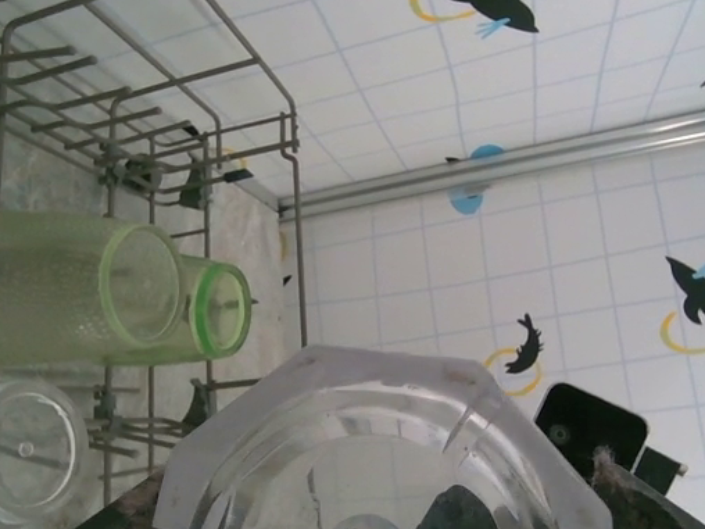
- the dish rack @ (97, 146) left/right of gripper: Left.
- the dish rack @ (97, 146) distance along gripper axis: 37 centimeters.
